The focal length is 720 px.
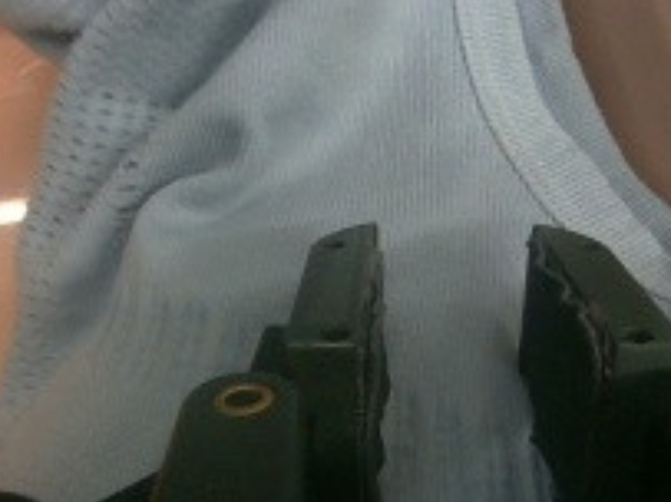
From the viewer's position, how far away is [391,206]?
128mm

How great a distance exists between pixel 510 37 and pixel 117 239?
0.083 metres

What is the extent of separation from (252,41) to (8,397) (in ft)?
0.258

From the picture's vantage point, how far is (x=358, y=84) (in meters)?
0.134

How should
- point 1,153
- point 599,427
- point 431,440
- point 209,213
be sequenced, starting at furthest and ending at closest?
point 1,153 → point 209,213 → point 431,440 → point 599,427

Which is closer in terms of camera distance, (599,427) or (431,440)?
(599,427)

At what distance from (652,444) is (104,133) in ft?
0.340

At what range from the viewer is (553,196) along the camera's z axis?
127 millimetres

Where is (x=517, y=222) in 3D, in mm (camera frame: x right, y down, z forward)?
(32, -5, 124)

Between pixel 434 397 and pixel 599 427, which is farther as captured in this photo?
pixel 434 397

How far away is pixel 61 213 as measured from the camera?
0.437 ft

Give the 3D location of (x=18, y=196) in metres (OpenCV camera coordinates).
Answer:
(-0.076, -0.013, 0.179)

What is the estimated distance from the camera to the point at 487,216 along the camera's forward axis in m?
0.125

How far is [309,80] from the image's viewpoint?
13.2 centimetres

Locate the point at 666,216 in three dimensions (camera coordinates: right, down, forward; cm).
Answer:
(6.3, -0.7, 13.3)

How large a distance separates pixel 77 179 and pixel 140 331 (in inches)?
1.36

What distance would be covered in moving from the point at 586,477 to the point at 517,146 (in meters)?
0.070

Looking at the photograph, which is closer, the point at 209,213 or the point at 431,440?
the point at 431,440

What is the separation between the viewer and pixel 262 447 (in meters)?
0.066

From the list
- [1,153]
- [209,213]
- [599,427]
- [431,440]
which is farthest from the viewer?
[1,153]

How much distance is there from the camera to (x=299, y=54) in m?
0.132

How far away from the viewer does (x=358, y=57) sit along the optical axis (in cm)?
13.5

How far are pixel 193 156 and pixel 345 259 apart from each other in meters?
0.047
